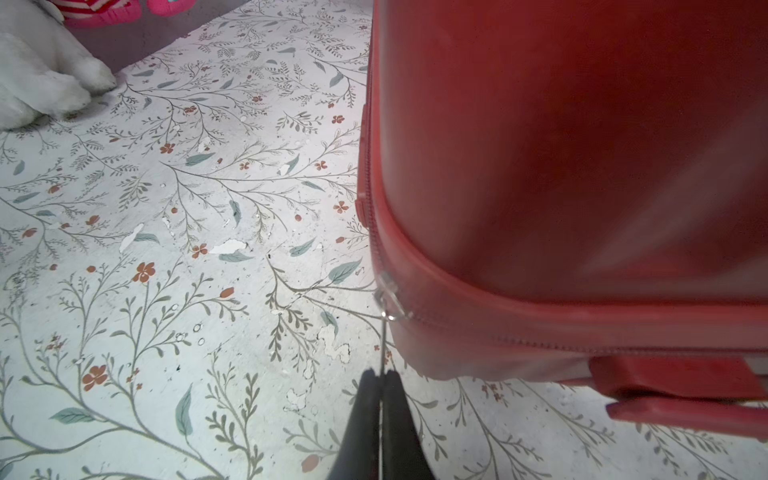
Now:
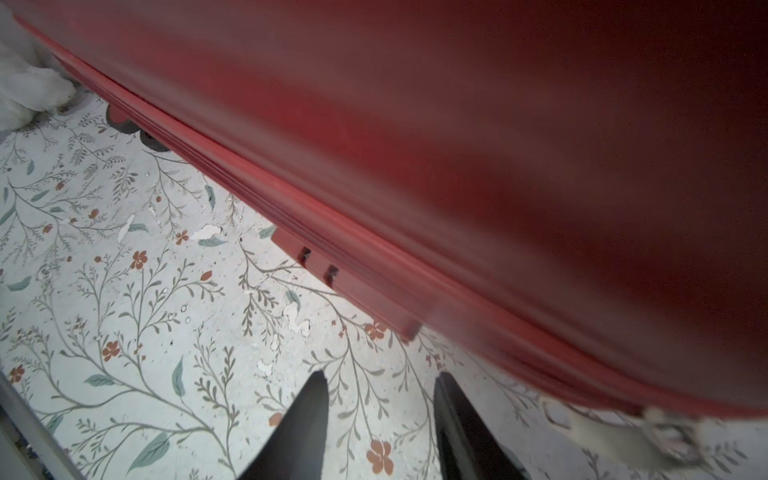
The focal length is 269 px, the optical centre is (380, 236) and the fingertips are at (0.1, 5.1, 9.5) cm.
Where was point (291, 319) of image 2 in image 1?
[328, 342]
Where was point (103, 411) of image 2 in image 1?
[72, 457]
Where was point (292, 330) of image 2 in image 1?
[329, 355]
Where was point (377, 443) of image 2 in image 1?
out of view
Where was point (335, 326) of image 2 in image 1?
[378, 351]
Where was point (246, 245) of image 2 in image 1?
[275, 262]
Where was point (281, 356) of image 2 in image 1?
[316, 385]
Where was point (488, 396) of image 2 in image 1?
[553, 431]
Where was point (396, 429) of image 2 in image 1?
[457, 472]
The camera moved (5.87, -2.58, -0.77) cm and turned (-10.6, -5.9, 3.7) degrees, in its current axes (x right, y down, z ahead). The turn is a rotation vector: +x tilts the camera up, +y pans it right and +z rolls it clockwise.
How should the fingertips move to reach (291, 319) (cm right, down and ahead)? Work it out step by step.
Same point in image 1: (328, 342)
Lens distortion: small
Without the rotation = (328, 342) rotated by (10.6, 5.9, -3.7) degrees = (363, 289)
Parallax in x = 363 - 291 = 72 px
Pixels from centre = 363 - 380 = -17 px
Depth = (focal length * move right - pixels from centre * move ahead) / parallax = (269 * 5.87 - (-17) * (-0.77)) / 72 = (1579.03 - 13.09) / 72 = 1565.94 / 72 = 21.7 cm
Right of the camera ~ -7.2 cm
Down from the camera ~ 6.3 cm
From the fingertips = (right, down, depth) - fingertips = (-7.2, 6.3, 21.7) - (0.1, 5.1, 9.5) = (-7.3, 1.2, 12.2) cm
Is that point where the fingertips would close? no
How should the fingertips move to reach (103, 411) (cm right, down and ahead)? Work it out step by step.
Same point in image 1: (72, 457)
Lens distortion: small
Without the rotation = (72, 457) rotated by (10.6, 5.9, -3.7) degrees = (169, 383)
Parallax in x = 169 - 103 = 66 px
Pixels from centre = 169 - 380 = -211 px
Depth = (focal length * move right - pixels from centre * move ahead) / parallax = (269 * 5.87 - (-211) * (-0.77)) / 66 = (1579.03 - 162.47) / 66 = 1416.56 / 66 = 21.5 cm
Right of the camera ~ -22.3 cm
Down from the camera ~ 13.1 cm
From the fingertips = (right, down, depth) - fingertips = (-22.3, 13.1, 21.5) - (0.1, 5.1, 9.5) = (-22.4, 8.0, 12.0) cm
Is that point where the fingertips would close? no
